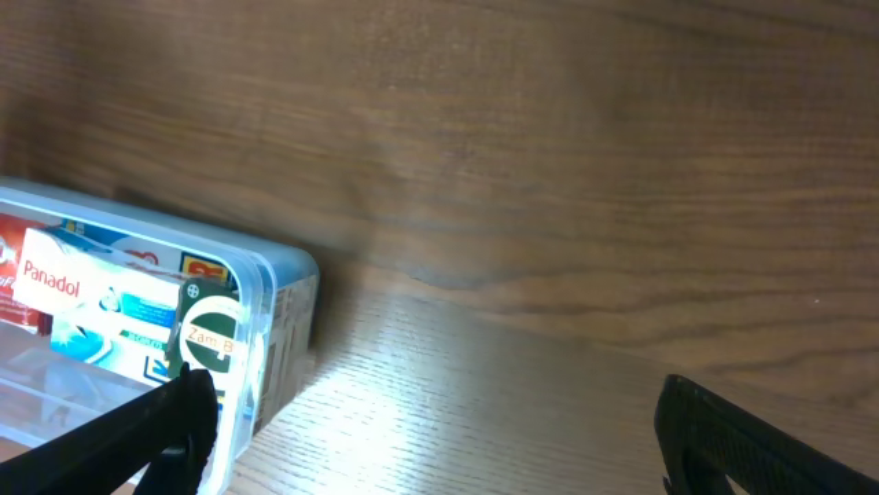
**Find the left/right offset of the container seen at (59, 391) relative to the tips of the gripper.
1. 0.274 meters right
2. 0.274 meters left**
2

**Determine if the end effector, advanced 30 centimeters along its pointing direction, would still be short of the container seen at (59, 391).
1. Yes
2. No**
2

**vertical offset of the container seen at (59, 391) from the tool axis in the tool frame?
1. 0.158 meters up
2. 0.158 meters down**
2

